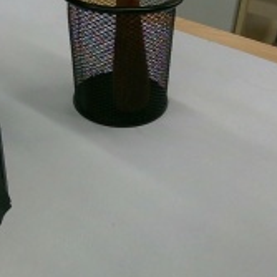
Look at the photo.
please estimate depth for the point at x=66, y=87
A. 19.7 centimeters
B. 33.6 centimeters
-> B
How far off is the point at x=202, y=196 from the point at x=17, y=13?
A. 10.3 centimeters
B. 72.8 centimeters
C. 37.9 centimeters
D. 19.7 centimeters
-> C
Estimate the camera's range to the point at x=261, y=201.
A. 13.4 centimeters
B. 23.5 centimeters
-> B
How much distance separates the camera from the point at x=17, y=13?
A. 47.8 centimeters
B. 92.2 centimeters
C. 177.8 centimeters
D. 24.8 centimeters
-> A
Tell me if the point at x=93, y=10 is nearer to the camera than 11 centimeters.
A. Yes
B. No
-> B
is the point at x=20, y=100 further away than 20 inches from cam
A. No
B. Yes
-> A
